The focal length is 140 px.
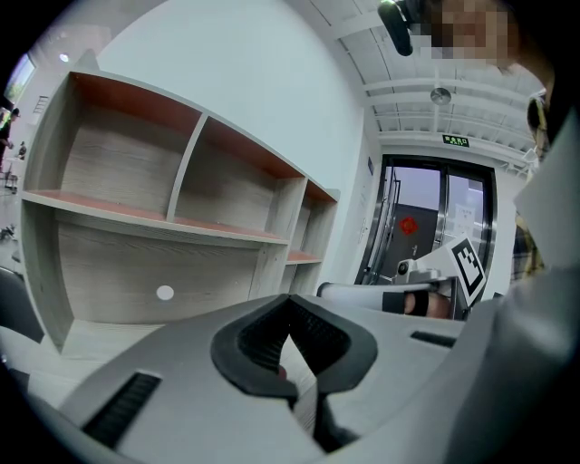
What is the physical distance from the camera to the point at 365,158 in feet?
4.132

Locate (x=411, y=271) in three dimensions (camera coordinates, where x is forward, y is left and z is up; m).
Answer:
(0.126, -0.150, -0.050)

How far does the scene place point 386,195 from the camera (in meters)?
1.923

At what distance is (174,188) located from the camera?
0.597 ft

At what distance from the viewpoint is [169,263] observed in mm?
294

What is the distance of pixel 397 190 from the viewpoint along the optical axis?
2059mm

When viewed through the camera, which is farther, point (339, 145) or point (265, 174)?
point (339, 145)

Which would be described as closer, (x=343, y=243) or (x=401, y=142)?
(x=343, y=243)

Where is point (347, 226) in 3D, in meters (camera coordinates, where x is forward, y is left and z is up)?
(1.181, -0.551, 0.034)

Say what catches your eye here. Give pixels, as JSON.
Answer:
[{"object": "glass door", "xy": [417, 227]}]

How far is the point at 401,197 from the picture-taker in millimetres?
2052

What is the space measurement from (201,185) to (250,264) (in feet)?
1.012

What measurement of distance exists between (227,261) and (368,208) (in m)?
1.859

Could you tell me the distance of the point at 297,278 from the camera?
66.7cm

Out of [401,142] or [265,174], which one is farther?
[401,142]

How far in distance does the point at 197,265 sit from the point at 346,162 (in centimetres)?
103.8

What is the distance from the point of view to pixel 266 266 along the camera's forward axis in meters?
0.456

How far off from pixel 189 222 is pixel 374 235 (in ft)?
7.620
